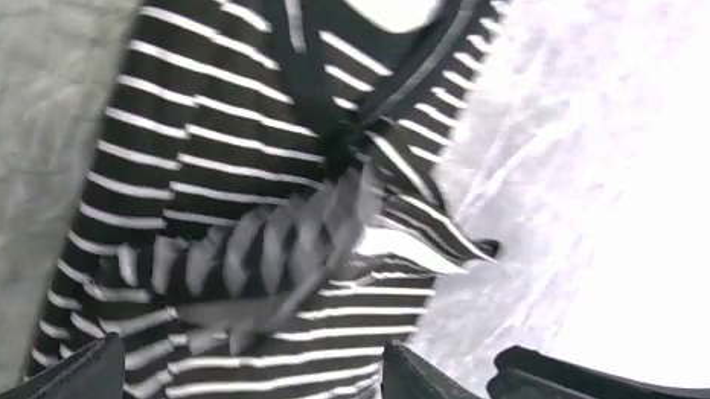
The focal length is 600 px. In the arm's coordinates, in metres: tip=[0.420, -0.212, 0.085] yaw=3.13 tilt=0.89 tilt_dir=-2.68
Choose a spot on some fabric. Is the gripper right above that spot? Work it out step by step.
Fabric: at (262, 236)
Going straight down, the gripper lands at: (132, 283)
Gap right in the image ≈ 0.041 m
Gap up in the image ≈ 0.005 m
Image right, in the arm's axes = (cos(yaw), sin(yaw)) = (cos(3.13), sin(3.13)) = (-1.000, 0.012)
Image up, in the arm's axes = (-sin(yaw), cos(yaw)) = (-0.012, -1.000)
Move = gap right * image right + gap up * image up = 0.041 * (-1.000, 0.012) + 0.005 * (-0.012, -1.000) = (-0.041, -0.005) m
Target = tip + move = (0.420, -0.212) + (-0.041, -0.005) = (0.379, -0.217) m
Length of the move = sqrt((-0.041)^2 + (-0.005)^2) = 0.041 m
Lined up (within 0.02 m)? 0.041 >= 0.02, so no
